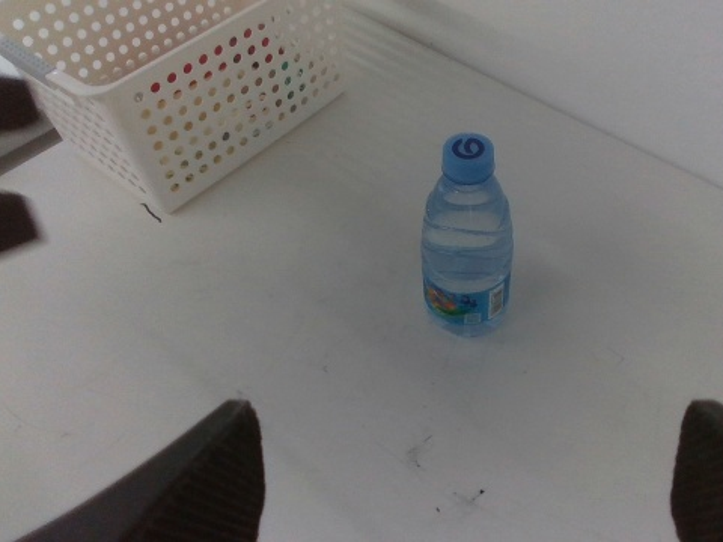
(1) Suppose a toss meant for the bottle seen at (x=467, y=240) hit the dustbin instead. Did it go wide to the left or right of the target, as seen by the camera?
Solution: left
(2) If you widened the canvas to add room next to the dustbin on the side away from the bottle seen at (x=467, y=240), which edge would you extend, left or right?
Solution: left
